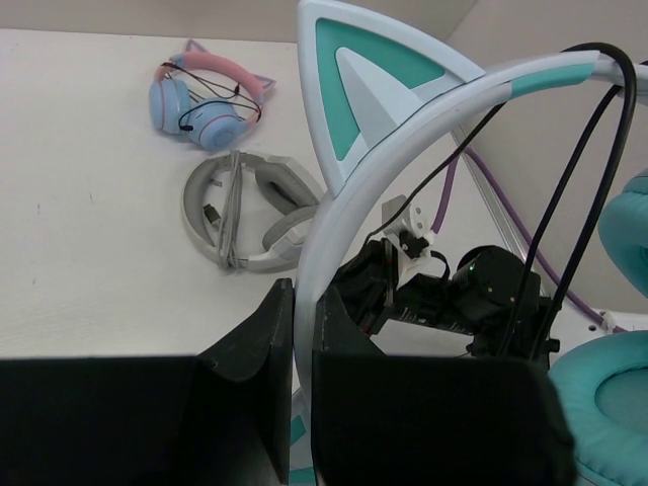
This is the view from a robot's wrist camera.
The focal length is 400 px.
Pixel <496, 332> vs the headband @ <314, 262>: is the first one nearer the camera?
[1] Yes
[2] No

[2] No

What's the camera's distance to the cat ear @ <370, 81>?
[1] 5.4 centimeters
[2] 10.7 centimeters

[2] 10.7 centimeters

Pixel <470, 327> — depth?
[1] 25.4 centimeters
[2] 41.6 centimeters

[2] 41.6 centimeters

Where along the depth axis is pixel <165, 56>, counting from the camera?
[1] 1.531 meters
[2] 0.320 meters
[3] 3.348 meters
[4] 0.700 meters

[4] 0.700 meters

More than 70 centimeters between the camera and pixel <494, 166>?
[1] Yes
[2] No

[1] Yes

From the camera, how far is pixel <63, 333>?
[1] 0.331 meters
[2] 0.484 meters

[2] 0.484 meters

